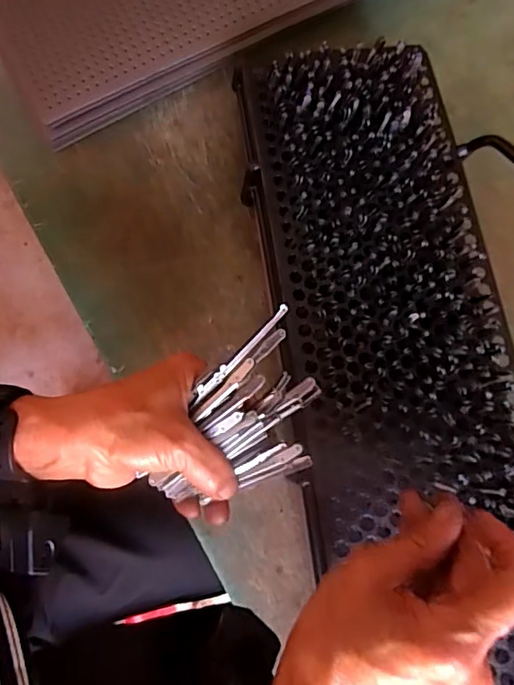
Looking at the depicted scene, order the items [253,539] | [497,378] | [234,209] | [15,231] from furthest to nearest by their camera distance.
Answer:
[15,231]
[234,209]
[253,539]
[497,378]

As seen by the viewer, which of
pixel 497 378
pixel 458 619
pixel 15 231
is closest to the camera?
pixel 458 619

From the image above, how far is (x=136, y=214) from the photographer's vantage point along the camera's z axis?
41.9 cm

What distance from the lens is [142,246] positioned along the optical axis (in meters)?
0.41

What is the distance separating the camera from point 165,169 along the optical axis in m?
0.43

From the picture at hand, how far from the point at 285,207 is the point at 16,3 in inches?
12.79

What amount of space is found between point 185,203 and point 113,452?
0.24 m

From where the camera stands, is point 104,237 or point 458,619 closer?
point 458,619

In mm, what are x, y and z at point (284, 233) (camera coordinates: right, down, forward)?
(16, -79, 363)

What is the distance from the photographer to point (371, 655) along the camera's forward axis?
24.6 centimetres

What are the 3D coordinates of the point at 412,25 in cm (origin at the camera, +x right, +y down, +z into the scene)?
(14.0, -29.5, 47.3)

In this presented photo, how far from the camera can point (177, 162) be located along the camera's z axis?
435 millimetres

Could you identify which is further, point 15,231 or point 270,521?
point 15,231

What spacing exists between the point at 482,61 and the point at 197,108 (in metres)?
0.27

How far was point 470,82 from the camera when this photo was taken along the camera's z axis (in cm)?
47.8

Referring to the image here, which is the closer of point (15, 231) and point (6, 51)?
point (6, 51)

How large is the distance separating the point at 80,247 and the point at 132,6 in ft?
0.71

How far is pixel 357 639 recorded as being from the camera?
9.88 inches

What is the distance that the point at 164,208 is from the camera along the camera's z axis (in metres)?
0.42

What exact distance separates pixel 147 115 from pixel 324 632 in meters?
0.40

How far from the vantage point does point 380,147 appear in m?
0.36

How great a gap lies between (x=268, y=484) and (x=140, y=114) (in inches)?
12.86

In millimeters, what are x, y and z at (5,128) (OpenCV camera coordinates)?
(-219, -186, 412)
